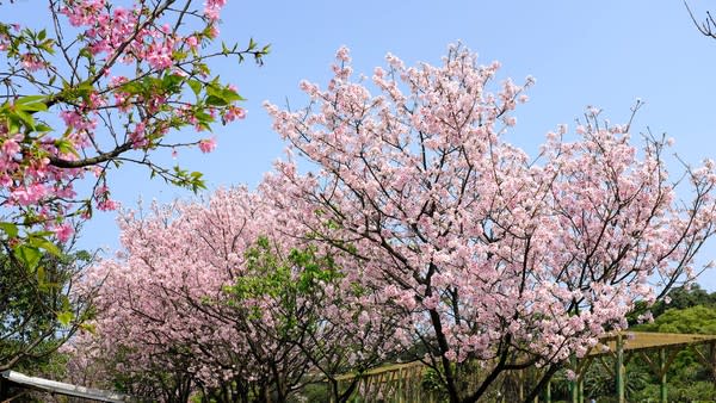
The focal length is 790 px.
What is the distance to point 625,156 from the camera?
12570 millimetres

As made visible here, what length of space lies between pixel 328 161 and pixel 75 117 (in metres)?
6.87

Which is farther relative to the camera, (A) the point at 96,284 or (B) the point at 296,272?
(A) the point at 96,284

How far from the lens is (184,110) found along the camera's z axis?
5590 millimetres

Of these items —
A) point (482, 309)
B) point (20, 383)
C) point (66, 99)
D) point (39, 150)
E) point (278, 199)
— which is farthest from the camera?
point (20, 383)

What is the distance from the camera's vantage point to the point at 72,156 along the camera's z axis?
17.1ft

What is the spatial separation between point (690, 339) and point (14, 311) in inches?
840

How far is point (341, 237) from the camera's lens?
13055 millimetres

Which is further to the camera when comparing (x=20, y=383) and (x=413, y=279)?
(x=20, y=383)

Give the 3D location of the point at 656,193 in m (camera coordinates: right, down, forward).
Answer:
(4.69, -0.12, 12.39)

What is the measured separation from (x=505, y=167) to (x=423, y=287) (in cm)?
236

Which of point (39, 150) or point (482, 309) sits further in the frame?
point (482, 309)

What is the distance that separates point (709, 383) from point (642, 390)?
14.5 ft

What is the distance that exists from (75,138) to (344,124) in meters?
6.83

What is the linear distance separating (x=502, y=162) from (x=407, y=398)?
547 inches

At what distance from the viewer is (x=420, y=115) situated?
11.5m

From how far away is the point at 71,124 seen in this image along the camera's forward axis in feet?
17.7

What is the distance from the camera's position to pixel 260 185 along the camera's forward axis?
47.0ft

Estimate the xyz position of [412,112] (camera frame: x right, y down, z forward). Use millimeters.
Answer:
(839, -1374, 12195)

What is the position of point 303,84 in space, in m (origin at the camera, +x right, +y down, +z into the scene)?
(-0.86, -1.87, 12.55)

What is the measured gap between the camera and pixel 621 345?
1547cm

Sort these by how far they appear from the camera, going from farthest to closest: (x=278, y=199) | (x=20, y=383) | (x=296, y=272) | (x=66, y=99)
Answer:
1. (x=20, y=383)
2. (x=296, y=272)
3. (x=278, y=199)
4. (x=66, y=99)

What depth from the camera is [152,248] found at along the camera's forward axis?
73.5ft
